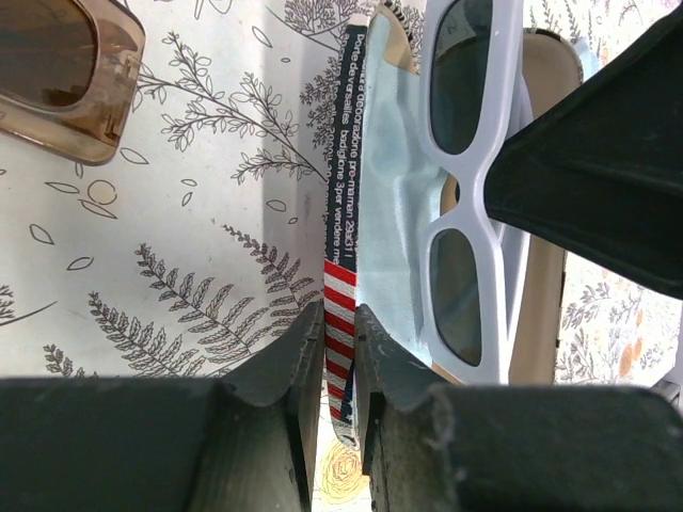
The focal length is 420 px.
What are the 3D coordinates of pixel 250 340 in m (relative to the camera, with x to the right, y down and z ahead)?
(-0.035, 0.030, 0.157)

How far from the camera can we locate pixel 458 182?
0.137 m

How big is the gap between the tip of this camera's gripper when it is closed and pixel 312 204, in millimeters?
47

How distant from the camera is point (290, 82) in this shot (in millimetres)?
155

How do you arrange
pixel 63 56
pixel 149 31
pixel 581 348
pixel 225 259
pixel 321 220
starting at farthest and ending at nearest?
1. pixel 581 348
2. pixel 321 220
3. pixel 225 259
4. pixel 149 31
5. pixel 63 56

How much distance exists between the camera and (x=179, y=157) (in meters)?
0.133

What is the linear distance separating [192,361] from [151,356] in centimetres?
1.4

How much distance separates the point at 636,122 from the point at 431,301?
0.278 ft

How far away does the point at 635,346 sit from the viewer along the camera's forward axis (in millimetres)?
474

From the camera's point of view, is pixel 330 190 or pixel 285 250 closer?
pixel 330 190

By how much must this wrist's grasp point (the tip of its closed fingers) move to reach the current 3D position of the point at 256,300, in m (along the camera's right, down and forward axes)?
(-0.031, -0.004, 0.007)

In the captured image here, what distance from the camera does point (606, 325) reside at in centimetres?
40.7

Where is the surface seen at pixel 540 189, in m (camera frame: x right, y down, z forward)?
(0.060, -0.022, 0.126)

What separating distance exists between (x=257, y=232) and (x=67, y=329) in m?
0.067

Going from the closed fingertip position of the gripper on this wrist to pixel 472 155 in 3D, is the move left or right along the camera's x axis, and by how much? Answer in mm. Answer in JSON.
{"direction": "right", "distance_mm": 43}

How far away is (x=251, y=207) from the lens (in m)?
0.151

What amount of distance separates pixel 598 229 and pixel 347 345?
81 millimetres

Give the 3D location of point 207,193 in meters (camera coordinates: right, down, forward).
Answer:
(-0.046, -0.022, 0.140)

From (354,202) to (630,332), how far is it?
464 millimetres

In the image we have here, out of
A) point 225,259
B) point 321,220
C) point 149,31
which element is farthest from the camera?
point 321,220

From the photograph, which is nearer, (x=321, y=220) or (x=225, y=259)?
(x=225, y=259)

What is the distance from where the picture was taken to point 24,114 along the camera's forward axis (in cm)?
8.5

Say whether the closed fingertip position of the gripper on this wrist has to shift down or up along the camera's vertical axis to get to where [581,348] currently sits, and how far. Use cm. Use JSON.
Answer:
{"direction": "down", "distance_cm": 6.0}

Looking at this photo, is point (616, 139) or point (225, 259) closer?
point (616, 139)

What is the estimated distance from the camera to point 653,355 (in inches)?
20.82

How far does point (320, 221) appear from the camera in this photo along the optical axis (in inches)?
6.75

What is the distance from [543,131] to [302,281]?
0.100 m
